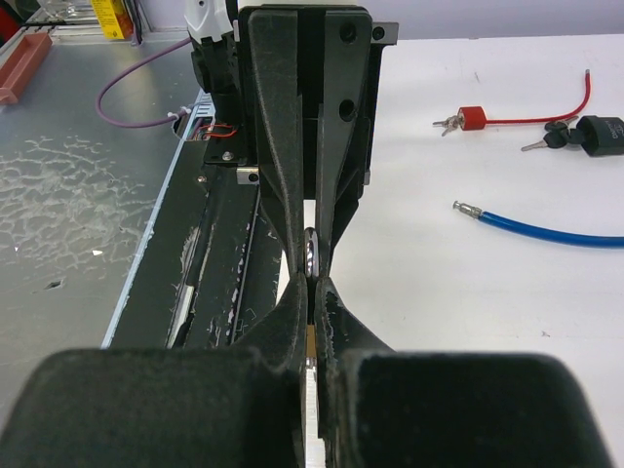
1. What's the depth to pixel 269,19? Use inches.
~6.4 in
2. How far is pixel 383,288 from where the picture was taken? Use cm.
~40.5 cm
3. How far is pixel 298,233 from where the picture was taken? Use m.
~0.165 m
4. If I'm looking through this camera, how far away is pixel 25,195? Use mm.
~512 mm
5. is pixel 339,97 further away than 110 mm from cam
yes
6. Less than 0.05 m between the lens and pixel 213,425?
yes
